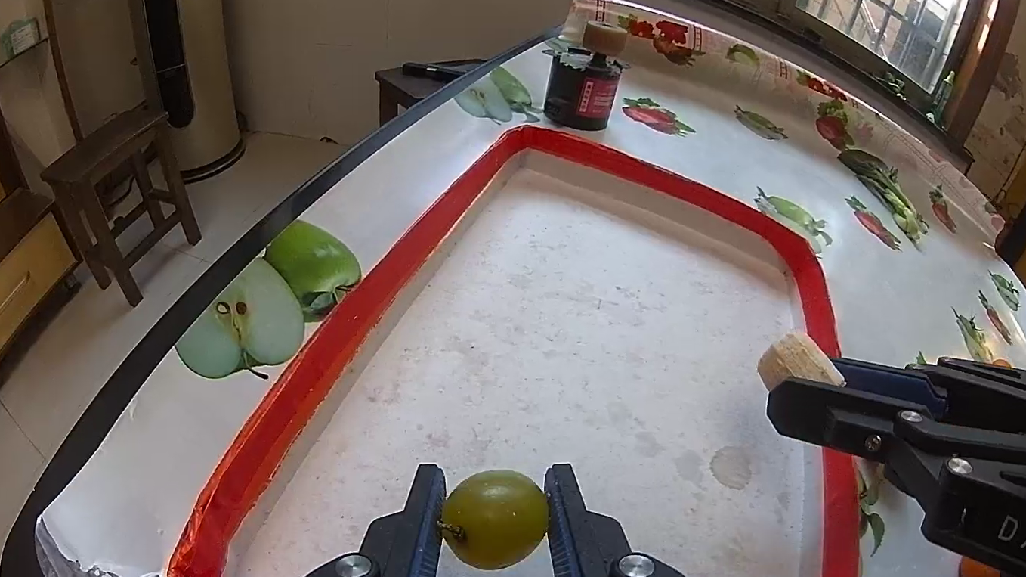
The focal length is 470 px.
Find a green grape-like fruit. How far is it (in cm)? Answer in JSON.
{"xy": [496, 520], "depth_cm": 10.4}
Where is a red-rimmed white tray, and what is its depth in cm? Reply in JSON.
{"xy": [811, 286], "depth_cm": 22.8}
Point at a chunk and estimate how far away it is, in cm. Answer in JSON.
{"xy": [792, 358], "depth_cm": 13.6}
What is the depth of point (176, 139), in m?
1.37
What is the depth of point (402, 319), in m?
0.20
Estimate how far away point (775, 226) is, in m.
0.25
